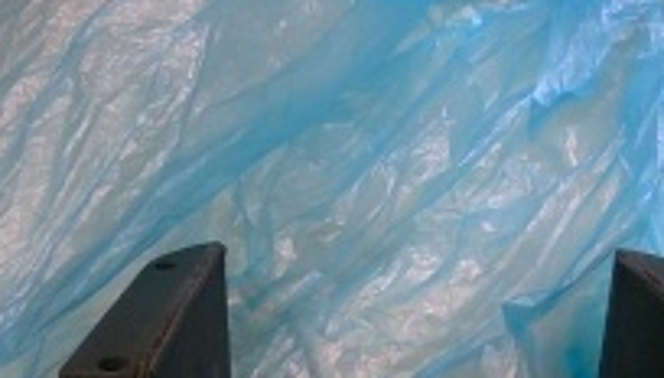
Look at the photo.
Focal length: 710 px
Question: how far away is the surface at [239, 161] from the camera in this shot
Measure in millimeters.
Answer: 133

Question: how far away is the bag at pixel [401, 70] from the camera in this shot
Measure in millimeters.
Answer: 146

Question: how far away is the surface at [639, 99] from the camera in this shot
Measure in millimeters.
Answer: 141

Question: how far away is the surface at [401, 298] from the camera in this shot
Measure in millimeters.
Answer: 115

Question: how far away is the surface at [27, 89] from the camera in this shot
Measure in millimeters.
Answer: 142

Question: how far away is the surface at [278, 4] from the camera in this shot
Measure in millimeters.
Answer: 156

